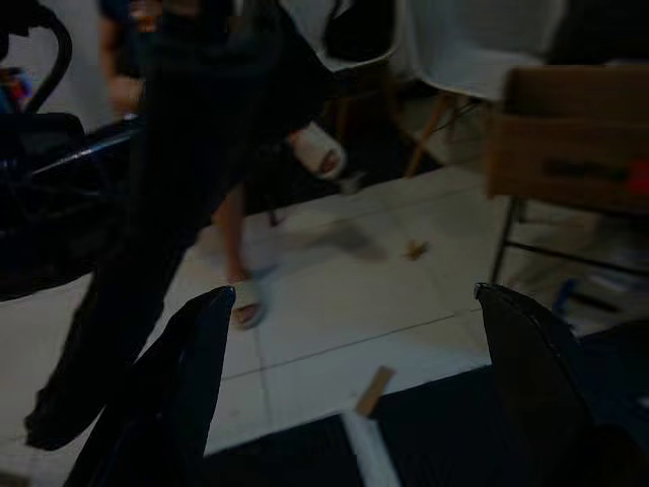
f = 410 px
Prompt: Depth reading at the spot at pixel (x=466, y=309) (centimeters)?
Response: About 99.6 cm.

Prompt: Which is nearer to the camera, would you say: the spot at pixel (x=382, y=397) or the spot at pixel (x=260, y=329)?
Response: The spot at pixel (x=382, y=397) sits closer.

Prompt: Looking at this photo, what's the depth of the spot at pixel (x=514, y=113) (centimeters)?
Response: It's 90.3 cm away.

Prompt: How far away from the viewer does the spot at pixel (x=602, y=74) sit (centimeters)?
Response: 83.3 cm.

